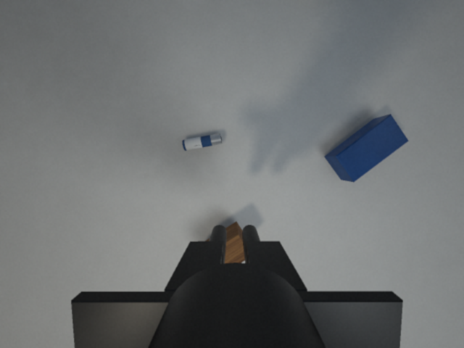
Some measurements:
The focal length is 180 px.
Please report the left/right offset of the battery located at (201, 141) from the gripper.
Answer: Left 4.1 cm
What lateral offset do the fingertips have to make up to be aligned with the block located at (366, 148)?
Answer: Right 16.2 cm
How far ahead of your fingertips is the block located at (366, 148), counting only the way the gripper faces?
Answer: 6.5 cm
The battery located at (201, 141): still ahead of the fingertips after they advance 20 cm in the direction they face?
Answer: No
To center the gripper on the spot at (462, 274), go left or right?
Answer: Right
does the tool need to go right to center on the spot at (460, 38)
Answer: Yes
